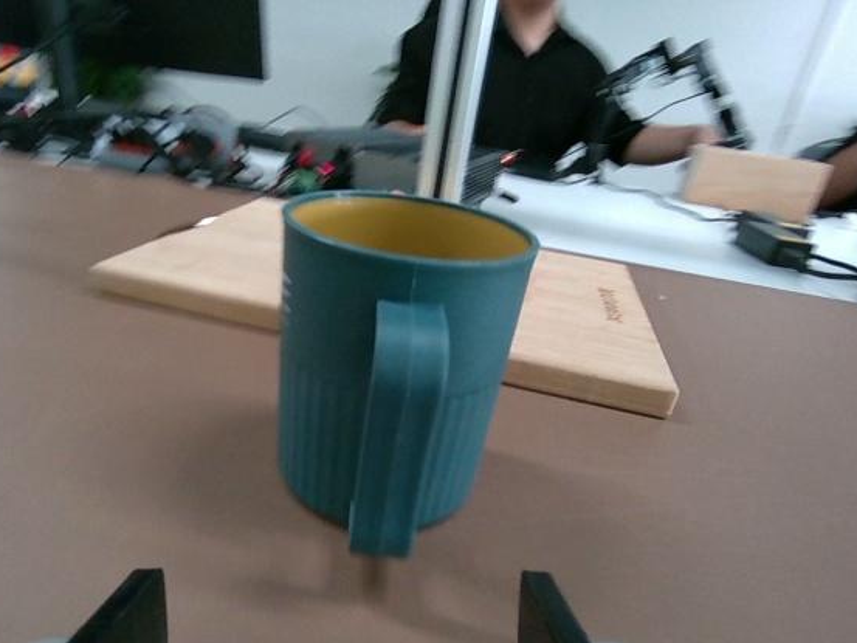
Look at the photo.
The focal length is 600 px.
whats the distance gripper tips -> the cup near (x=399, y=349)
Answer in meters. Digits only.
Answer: 0.073
